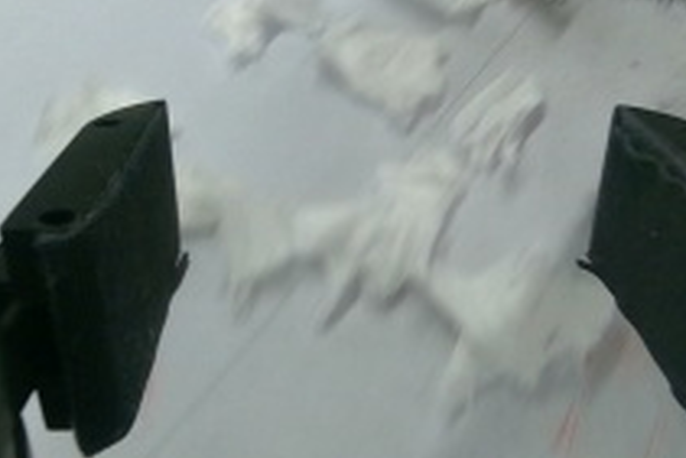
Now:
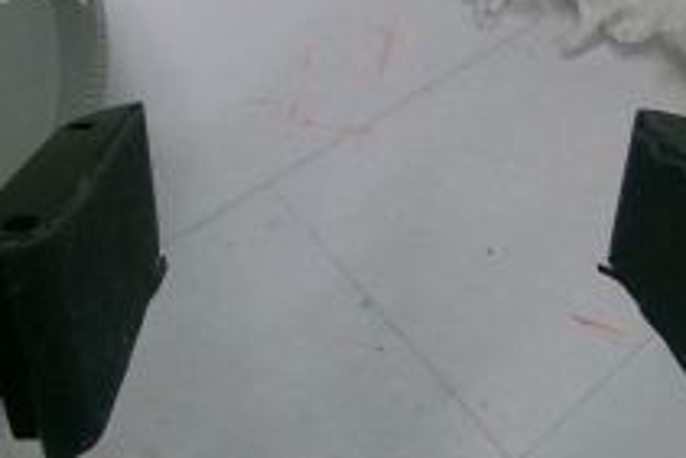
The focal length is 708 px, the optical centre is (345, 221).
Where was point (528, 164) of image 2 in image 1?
out of view
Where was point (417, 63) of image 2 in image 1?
[181, 382]
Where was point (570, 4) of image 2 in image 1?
[323, 260]
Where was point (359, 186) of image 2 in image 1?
out of view
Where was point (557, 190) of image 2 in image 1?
out of view
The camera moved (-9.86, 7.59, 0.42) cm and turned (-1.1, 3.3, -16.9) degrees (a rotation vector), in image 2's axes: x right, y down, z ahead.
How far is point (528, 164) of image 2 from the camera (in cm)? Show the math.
In image 1: out of view, so can't triangulate
Estimated depth ≈ 19.9 cm
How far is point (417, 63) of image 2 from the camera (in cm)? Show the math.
In image 1: (181, 382)
Lens distortion: small
Corrected for the turn = (181, 382) rotated by (1.1, -3.3, 16.9) degrees = (100, 309)
Shift in x = 100 − 417 = -317 px
Pixels from centre = 100 − 345 = -245 px
Depth = (focal length × move right − pixels from centre × move ahead) ÷ shift = (708 × (-9.86) − (-245) × 0.42) ÷ (-317) = (-6980.88 − (-102.9)) ÷ (-317) = -6877.98 ÷ (-317) = 21.7 cm
